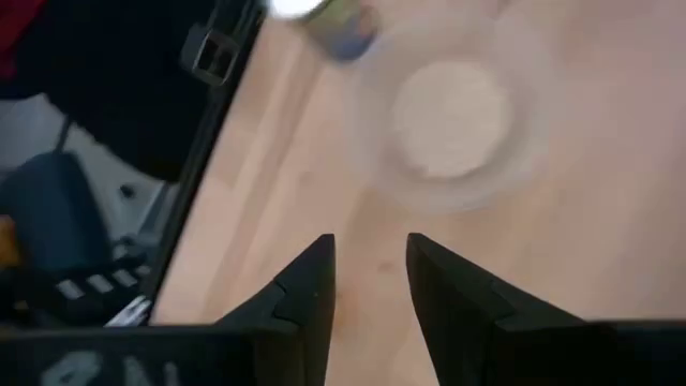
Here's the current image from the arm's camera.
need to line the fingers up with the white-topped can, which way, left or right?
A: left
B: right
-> A: left
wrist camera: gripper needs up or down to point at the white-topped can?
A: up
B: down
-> A: up
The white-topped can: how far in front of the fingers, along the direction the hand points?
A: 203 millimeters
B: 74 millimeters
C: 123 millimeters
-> A: 203 millimeters
